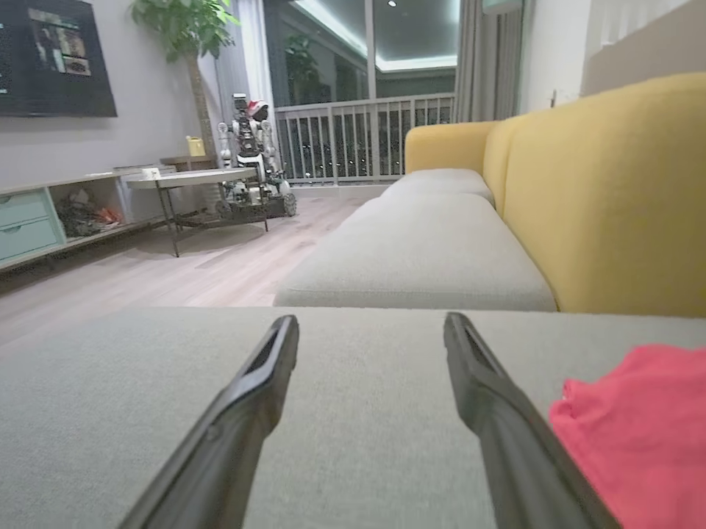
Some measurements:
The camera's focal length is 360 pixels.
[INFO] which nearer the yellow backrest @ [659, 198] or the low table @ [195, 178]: The yellow backrest.
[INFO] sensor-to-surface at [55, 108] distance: 2.34 m.
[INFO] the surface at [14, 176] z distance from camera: 2.15 m.
